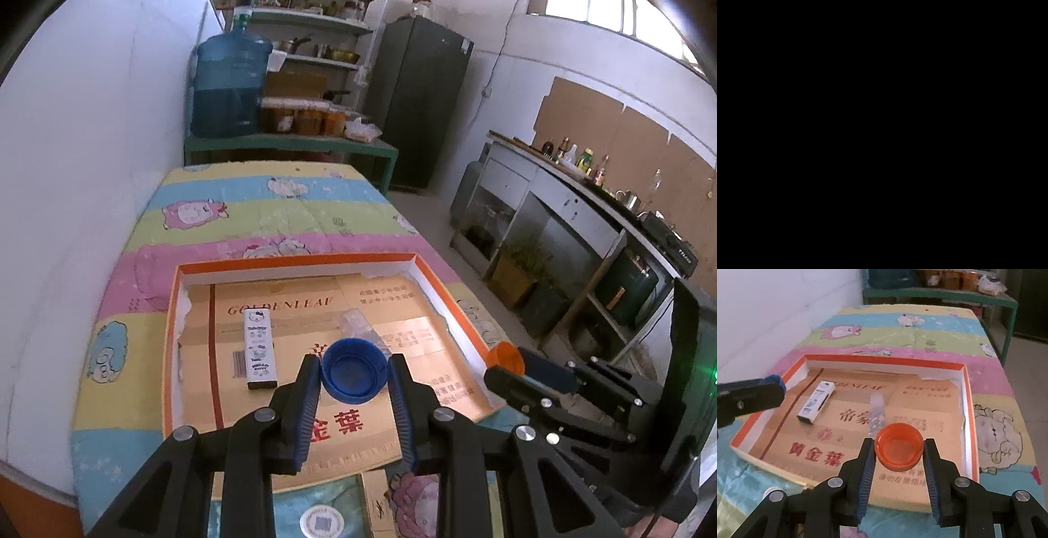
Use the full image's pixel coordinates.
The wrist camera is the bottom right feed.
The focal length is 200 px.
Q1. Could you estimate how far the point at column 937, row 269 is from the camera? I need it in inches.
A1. Maybe 32.0 in.

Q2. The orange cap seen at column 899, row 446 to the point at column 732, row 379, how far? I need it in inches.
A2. roughly 14.5 in

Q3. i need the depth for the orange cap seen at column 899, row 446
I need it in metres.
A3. Somewhere near 0.121 m.

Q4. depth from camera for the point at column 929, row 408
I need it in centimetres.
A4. Roughly 27.1 cm.

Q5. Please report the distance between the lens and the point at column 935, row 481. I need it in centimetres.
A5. Estimated at 8.3 cm.

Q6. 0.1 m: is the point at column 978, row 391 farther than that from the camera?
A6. Yes.

